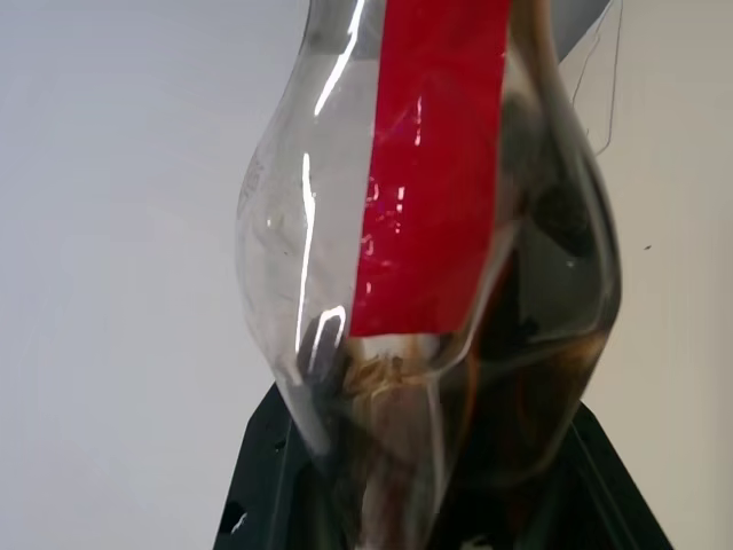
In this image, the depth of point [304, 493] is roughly 0.062m.
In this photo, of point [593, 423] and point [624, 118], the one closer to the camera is point [593, 423].
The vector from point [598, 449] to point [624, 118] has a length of 0.495m.
